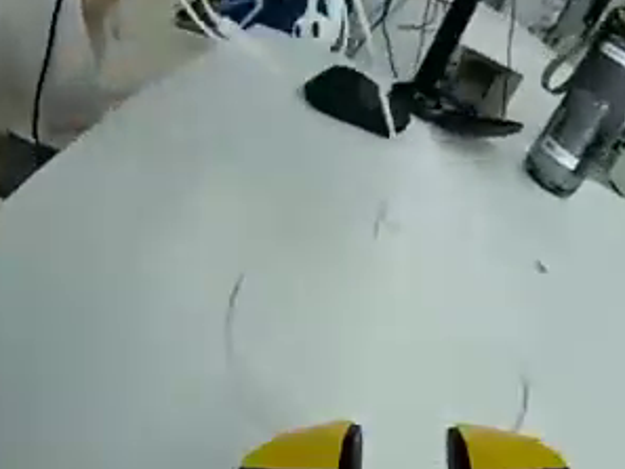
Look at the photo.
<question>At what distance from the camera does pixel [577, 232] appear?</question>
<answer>384 mm</answer>
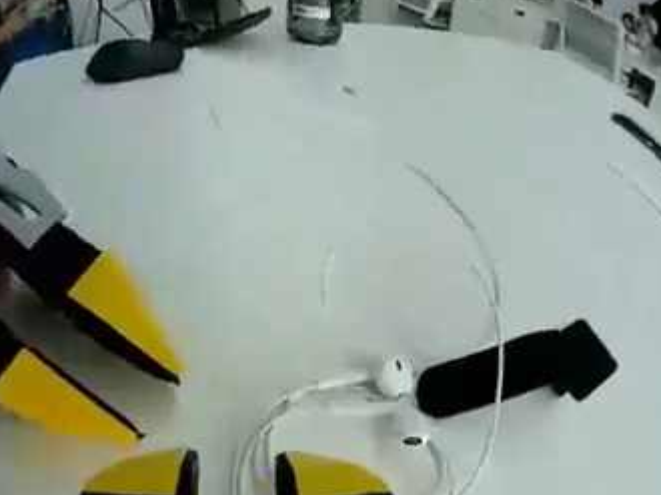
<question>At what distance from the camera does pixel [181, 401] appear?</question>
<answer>136 mm</answer>
